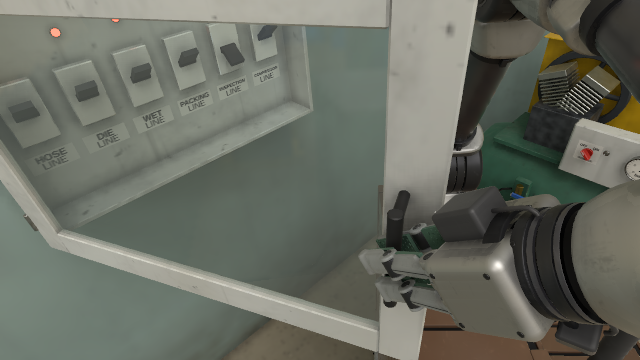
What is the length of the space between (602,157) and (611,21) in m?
1.30

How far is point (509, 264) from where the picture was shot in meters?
0.20

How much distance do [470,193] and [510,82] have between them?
204.8 cm

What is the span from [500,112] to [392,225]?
2.10 m

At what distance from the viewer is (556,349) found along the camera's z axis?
89.0cm

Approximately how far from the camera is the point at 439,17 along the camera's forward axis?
9.74 inches

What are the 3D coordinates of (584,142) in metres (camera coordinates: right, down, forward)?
(0.930, -0.132, 1.333)

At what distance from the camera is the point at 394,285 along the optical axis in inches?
12.83

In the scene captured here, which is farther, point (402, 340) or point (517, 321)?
point (402, 340)

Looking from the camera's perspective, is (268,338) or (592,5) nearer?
(592,5)

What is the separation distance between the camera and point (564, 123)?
1.47 m

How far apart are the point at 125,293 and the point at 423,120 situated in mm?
1126

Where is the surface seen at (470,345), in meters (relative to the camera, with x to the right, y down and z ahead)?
(0.270, 0.297, 0.681)

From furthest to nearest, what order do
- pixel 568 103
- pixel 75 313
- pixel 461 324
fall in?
pixel 568 103
pixel 75 313
pixel 461 324

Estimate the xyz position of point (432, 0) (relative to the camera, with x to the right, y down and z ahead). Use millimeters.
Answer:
(72, -115, 243)

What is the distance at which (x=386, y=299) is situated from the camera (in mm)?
348

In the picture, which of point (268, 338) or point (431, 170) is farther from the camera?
point (268, 338)

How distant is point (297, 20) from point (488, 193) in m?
0.18

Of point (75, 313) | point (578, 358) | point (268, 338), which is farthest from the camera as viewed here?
point (268, 338)

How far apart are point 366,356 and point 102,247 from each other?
1.21 m

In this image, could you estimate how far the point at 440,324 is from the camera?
0.72 metres

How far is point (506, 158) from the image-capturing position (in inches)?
64.99

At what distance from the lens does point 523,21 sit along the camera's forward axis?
0.45 m
